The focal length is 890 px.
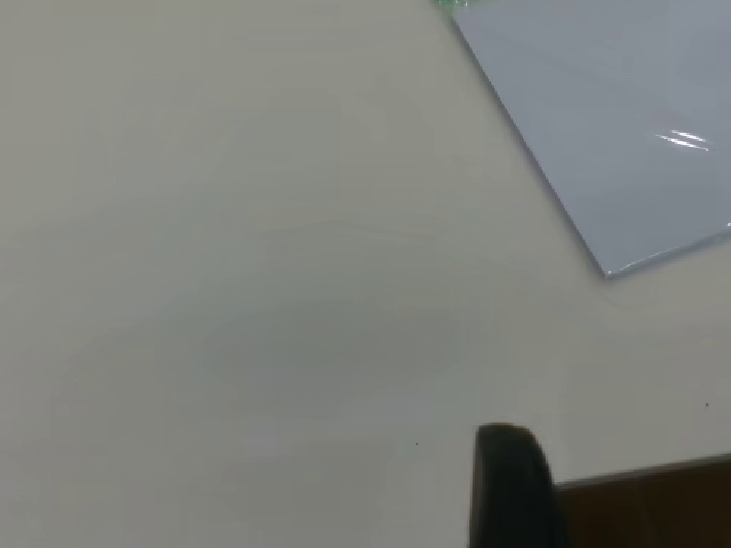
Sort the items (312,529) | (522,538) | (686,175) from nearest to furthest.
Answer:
(522,538) < (312,529) < (686,175)

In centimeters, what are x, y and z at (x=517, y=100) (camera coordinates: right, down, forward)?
(9.6, -10.9, 56.9)

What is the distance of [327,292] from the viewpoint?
0.515 m

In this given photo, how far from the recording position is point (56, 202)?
0.540m

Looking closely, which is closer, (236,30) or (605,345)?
(605,345)

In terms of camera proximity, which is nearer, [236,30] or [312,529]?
[312,529]

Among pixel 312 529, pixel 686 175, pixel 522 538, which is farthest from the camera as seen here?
pixel 686 175

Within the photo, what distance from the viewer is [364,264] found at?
52.3 cm

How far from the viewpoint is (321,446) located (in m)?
0.475

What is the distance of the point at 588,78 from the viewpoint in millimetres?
576

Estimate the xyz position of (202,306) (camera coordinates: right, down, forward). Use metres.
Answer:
(-0.093, 0.019, 0.511)

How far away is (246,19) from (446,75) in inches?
5.48

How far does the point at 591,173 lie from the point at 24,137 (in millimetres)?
350

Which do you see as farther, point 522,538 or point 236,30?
point 236,30

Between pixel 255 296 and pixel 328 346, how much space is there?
0.172ft

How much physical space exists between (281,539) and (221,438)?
0.062 m

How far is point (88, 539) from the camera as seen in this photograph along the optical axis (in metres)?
0.453

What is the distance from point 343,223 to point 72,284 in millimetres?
161

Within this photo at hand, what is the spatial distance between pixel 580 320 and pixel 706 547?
873 millimetres

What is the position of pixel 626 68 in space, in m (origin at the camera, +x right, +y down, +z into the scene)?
(0.166, -0.131, 0.579)

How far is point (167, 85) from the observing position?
22.79 inches

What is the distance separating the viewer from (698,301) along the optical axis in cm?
51.3

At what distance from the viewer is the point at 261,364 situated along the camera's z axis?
49.5 centimetres
